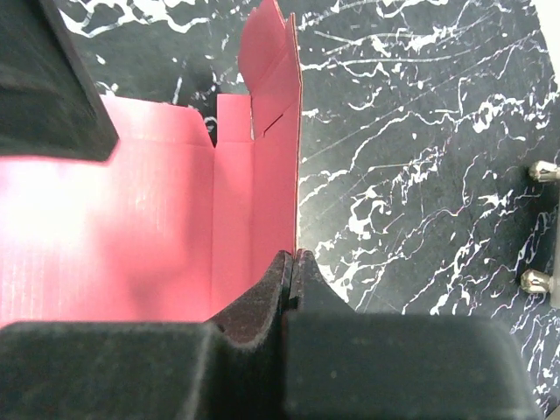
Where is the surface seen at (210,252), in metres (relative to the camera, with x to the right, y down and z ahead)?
(-0.041, 0.025, 0.231)

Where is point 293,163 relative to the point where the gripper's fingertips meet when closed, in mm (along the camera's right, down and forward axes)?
(0, -39, 10)

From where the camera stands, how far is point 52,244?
0.198m

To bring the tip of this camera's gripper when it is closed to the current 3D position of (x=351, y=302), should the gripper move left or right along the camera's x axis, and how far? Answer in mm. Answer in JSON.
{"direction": "right", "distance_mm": 49}

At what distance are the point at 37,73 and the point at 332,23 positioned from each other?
232mm

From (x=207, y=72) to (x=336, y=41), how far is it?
0.360 ft

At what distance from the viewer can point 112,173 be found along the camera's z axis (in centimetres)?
21.2

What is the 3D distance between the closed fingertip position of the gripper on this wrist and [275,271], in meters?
0.034

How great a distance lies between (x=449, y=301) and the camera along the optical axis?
1.115 ft

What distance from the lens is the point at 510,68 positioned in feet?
1.330

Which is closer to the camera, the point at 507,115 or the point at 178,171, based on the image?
the point at 178,171

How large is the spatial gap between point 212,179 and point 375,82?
16.5 centimetres

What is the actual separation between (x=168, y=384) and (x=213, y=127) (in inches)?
8.80

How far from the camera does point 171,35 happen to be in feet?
0.761

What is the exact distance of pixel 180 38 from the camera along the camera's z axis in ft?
0.769

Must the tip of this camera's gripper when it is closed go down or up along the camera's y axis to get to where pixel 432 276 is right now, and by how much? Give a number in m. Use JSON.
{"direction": "down", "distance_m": 0.040}

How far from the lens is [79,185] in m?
0.205

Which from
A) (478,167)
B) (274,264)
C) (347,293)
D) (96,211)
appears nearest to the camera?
(274,264)

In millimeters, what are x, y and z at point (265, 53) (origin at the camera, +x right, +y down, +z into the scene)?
(-7, -74, 183)

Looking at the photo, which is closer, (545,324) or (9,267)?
(9,267)

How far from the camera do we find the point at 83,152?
0.138 meters

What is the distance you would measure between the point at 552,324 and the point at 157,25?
1.676 ft

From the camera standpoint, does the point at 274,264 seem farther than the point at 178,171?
No

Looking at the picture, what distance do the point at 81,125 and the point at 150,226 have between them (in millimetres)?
94

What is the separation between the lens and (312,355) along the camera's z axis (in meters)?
0.032

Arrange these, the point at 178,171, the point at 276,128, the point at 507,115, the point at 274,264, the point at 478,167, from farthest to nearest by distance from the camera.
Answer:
the point at 507,115
the point at 478,167
the point at 178,171
the point at 276,128
the point at 274,264

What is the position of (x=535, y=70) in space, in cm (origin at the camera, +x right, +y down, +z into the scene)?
(31.1, -17.0, 43.3)
